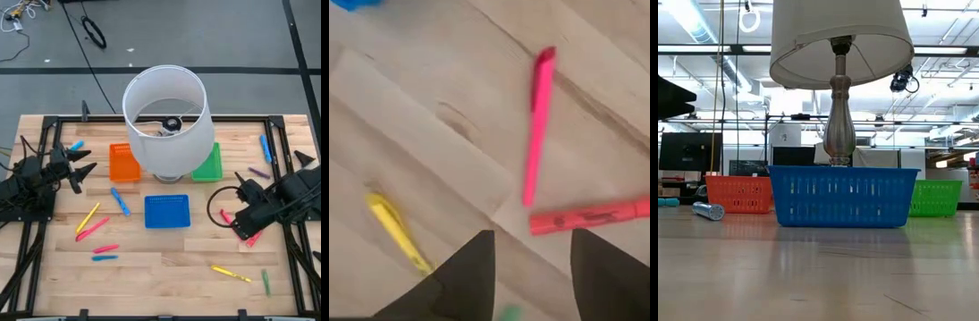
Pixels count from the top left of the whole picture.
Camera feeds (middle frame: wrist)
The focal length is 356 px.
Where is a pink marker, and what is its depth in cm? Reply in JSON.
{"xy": [536, 126], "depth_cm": 31.2}
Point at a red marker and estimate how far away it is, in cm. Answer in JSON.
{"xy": [598, 215], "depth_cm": 31.2}
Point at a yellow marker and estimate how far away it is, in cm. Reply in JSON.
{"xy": [397, 230], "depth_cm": 33.0}
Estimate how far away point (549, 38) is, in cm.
29.7
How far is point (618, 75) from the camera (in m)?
0.302
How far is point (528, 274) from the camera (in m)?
0.345
